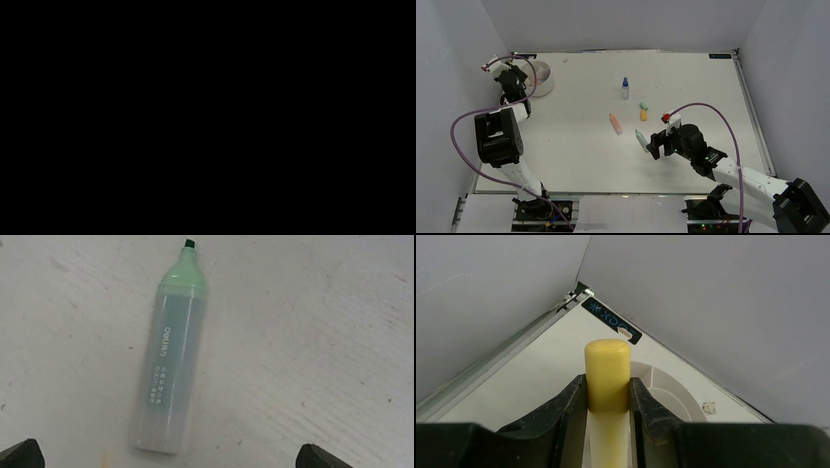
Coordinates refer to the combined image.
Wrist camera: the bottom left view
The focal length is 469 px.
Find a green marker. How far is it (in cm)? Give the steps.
Pixel: (170, 367)
Edges: (154, 452), (192, 239)
Size in the image = √((192 - 154)² + (452 - 239)²) = 216 px
Actual size ≈ 10.4 cm
Depth = focal length × actual size / size in the image = 469 × 10.4 / 216 = 22.6 cm
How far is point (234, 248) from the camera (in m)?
0.231
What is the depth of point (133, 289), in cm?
23.5
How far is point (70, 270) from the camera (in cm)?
24.3
